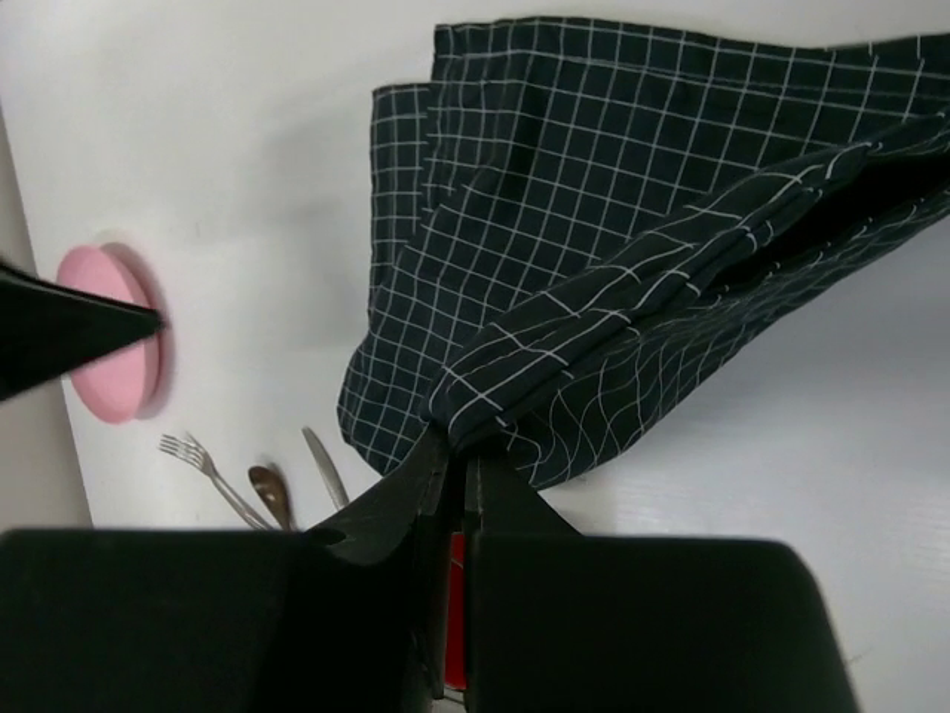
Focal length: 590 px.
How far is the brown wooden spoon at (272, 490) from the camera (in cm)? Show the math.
Physical span ≈ 5.9 cm
Edge pixels: (257, 467), (293, 520)
Span in pixels = √((293 − 257)² + (520 − 467)²) = 64 px
Depth = focal length × physical span / span in pixels = 590 × 5.9 / 64 = 54.4 cm
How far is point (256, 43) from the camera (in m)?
0.46
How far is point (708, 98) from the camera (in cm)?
28.6
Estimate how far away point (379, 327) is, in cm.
40.9
